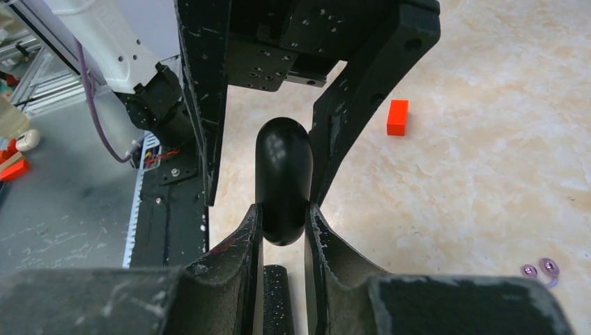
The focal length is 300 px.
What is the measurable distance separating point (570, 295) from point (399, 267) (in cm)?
15.6

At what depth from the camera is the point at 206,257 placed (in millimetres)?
83

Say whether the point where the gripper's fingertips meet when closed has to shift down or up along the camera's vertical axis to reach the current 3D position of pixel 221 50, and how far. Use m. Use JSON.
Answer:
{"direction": "up", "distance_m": 0.069}

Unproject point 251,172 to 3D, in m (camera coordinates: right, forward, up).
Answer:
(-0.070, 0.476, -0.004)

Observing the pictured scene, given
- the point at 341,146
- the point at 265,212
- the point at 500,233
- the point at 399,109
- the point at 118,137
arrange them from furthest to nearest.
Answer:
the point at 118,137, the point at 399,109, the point at 500,233, the point at 341,146, the point at 265,212

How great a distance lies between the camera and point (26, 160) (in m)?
0.64

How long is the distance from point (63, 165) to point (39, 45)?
0.72 meters

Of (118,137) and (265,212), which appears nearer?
(265,212)

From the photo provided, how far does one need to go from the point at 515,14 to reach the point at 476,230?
43.6cm

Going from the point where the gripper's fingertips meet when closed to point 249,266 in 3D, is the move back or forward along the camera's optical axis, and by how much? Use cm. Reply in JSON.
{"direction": "back", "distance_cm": 7.3}

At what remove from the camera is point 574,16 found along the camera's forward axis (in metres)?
0.49

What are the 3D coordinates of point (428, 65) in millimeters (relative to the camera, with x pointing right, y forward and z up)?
(227, 513, 177)

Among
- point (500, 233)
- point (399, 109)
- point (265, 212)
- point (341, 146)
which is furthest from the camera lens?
point (399, 109)

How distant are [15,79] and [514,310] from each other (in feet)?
5.11

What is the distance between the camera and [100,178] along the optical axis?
551mm

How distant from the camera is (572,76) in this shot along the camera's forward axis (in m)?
0.43

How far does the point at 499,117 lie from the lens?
0.42 m

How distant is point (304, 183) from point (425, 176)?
12.27 inches

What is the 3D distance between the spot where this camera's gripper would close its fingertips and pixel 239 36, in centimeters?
9.1

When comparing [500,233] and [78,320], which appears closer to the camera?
[78,320]

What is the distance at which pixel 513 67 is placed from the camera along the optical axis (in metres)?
0.46

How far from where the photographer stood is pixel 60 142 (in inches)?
25.81

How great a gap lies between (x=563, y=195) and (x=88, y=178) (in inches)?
28.67

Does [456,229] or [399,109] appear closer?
[456,229]

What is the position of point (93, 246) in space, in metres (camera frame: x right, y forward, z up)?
(-0.313, 0.462, -0.119)

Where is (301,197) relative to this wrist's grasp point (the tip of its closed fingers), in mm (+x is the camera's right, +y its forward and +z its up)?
(7, -14, 8)

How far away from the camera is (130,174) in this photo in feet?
1.76
